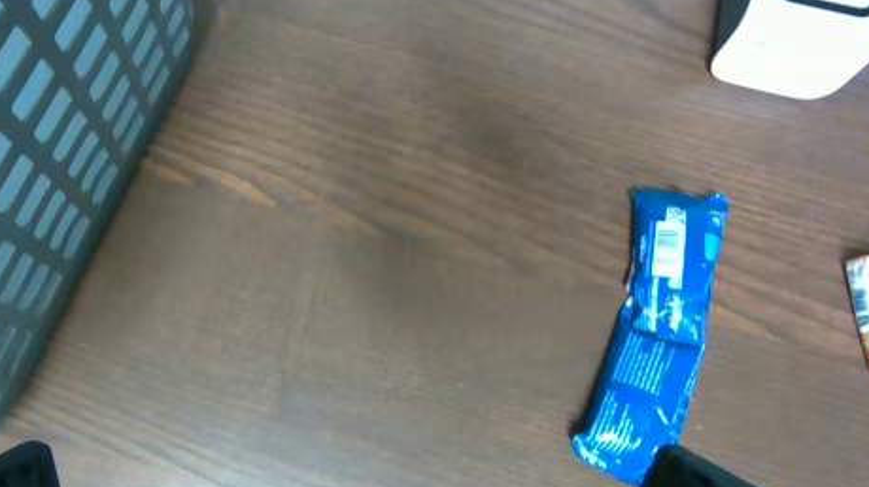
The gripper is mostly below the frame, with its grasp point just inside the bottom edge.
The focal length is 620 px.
- fingertip plane to the teal packet at (658, 338): 24.7 cm
- sideways move to the teal packet at (658, 338): 19.2 cm right
